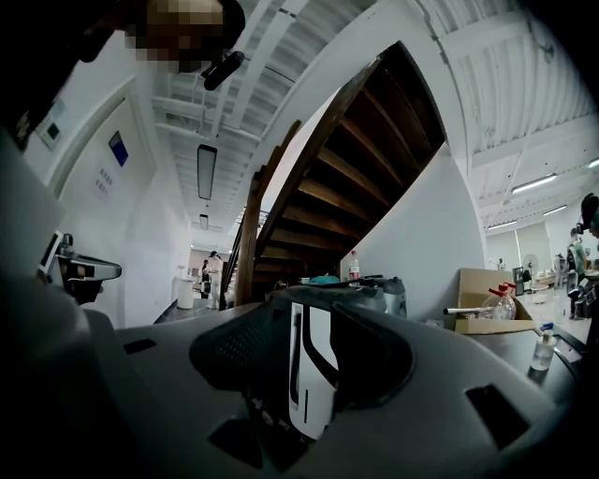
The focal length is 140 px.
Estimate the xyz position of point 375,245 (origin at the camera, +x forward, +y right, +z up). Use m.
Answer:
(1.628, 0.951, -0.125)

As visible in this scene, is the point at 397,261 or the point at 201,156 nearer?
the point at 201,156

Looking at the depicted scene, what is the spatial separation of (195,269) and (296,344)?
5341mm

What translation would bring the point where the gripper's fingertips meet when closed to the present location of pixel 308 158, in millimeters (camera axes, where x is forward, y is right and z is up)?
(776, 70, 571)

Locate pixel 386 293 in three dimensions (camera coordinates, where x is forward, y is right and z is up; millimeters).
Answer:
(978, 692, -460)

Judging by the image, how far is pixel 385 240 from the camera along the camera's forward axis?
1547 mm

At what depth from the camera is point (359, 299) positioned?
548 millimetres

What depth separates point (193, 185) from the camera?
218.7cm

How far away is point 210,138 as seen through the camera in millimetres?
1060

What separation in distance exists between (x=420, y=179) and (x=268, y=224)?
1746mm

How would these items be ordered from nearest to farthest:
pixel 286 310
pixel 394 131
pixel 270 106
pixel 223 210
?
pixel 286 310
pixel 394 131
pixel 270 106
pixel 223 210

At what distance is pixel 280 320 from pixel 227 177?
7.337 feet

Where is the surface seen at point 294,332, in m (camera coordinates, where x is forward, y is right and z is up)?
(0.604, -0.023, -0.468)

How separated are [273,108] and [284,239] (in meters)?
1.296

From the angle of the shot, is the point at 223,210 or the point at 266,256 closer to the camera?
the point at 266,256

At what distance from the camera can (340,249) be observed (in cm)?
184.7

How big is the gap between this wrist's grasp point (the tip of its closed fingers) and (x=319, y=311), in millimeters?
536

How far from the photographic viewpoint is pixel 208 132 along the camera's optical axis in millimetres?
1092

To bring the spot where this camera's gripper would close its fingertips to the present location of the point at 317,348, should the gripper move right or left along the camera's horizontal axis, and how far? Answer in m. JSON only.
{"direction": "right", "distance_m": 0.087}

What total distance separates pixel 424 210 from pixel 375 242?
0.673 metres

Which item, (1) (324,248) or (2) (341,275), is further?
(2) (341,275)

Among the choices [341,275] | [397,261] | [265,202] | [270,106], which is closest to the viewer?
[270,106]

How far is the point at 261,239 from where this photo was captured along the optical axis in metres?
1.366

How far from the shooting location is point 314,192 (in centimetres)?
111.1

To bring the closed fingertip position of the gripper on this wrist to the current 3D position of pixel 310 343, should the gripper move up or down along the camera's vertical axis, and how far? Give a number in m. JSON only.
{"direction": "down", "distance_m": 0.424}

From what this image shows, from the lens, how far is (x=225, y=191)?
8.024 feet

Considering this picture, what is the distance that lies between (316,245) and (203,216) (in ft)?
9.747
